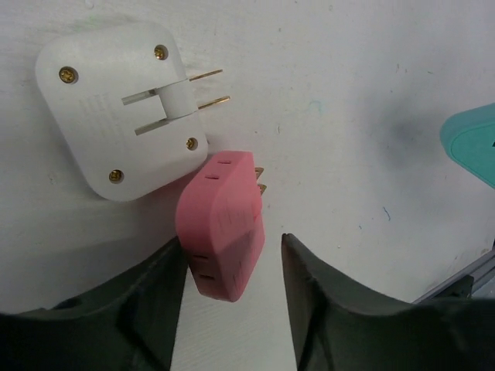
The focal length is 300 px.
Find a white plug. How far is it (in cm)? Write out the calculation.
Position in the image: (116, 88)
Edges: (93, 32), (159, 186)
Size in the image = √((159 - 93)² + (186 - 32)²) = 168 px
Real size ≈ 6.2 cm
Distance = focal length × real size / size in the image = 300 × 6.2 / 168 = 11.1 cm
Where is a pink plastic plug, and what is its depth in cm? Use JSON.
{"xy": [219, 219], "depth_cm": 11.5}
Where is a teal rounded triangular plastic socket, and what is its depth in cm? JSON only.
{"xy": [468, 131], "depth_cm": 18.9}
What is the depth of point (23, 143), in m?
0.11
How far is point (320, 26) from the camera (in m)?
0.19
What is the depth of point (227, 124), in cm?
16.3
